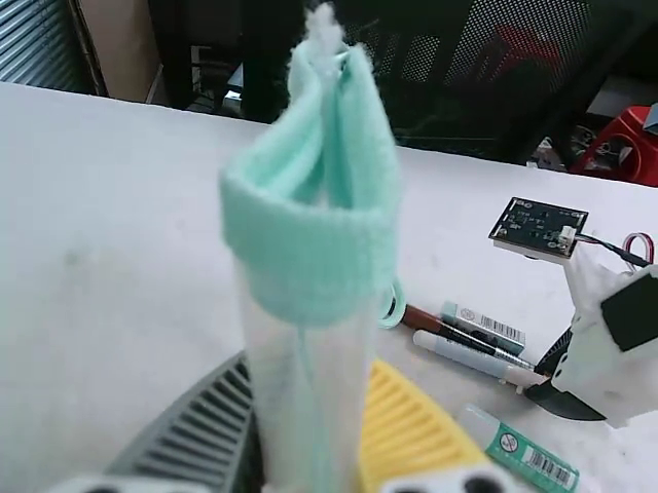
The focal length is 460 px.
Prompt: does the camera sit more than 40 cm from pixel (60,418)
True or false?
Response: False.

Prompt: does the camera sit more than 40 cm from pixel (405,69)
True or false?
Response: True.

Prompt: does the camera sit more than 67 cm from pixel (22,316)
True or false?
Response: False.

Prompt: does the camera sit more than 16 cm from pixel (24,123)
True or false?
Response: True.

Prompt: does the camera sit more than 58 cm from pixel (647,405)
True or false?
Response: False.

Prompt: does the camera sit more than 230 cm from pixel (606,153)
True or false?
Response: False.

